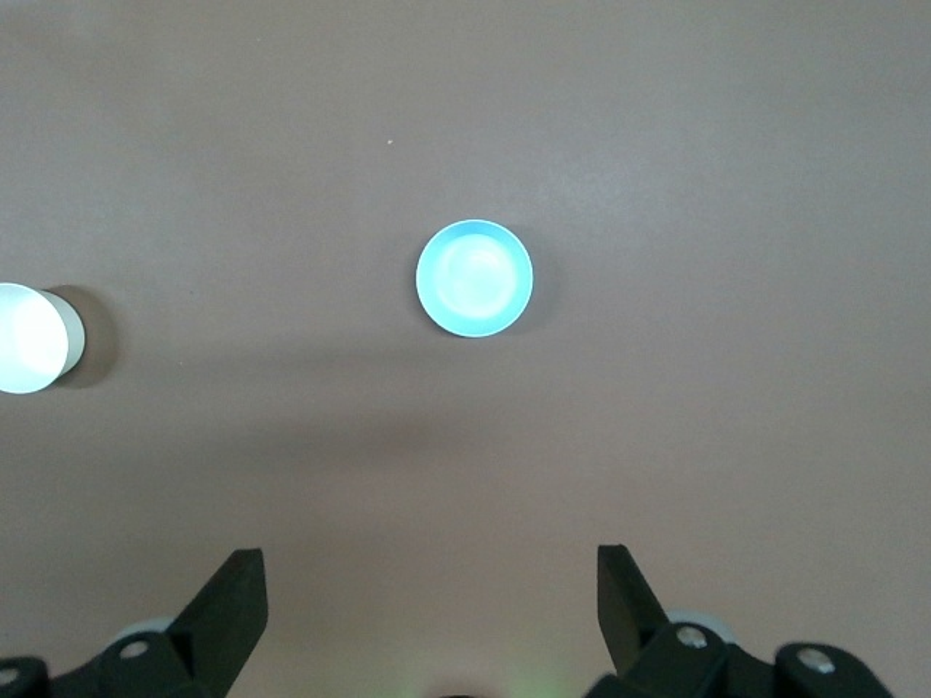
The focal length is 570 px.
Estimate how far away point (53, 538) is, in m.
0.687
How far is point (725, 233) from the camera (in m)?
0.601
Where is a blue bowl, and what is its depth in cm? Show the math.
Position in the image: (473, 268)
Edges: (474, 220), (474, 336)
Size in the image = 336 - 220 = 116 px
True size: about 12.2 cm
Depth = focal length * true size / size in the image = 570 * 12.2 / 116 = 59.9 cm
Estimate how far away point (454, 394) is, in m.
0.640
